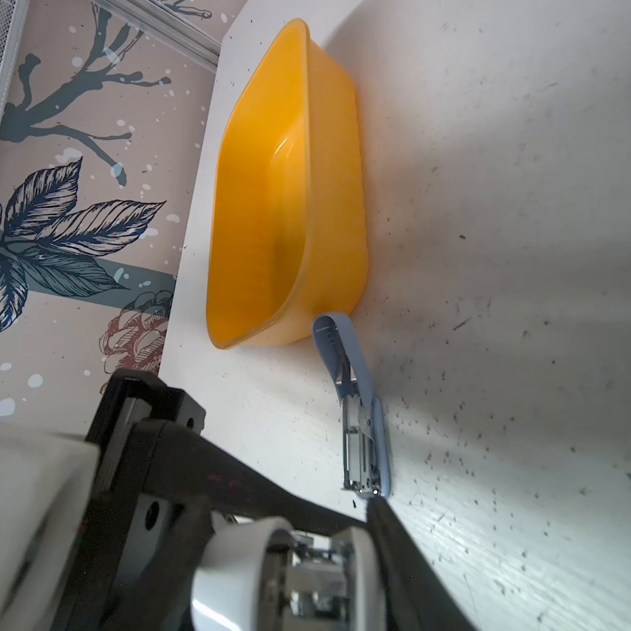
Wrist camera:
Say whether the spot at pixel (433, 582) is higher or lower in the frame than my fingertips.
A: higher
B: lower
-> B
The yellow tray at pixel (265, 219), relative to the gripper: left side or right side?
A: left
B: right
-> A
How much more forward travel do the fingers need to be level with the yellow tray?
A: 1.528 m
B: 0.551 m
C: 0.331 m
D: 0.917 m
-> C
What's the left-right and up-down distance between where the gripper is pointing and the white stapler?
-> left 0.003 m / down 0.001 m
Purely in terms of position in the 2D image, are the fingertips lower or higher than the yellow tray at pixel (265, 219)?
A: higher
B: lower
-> B
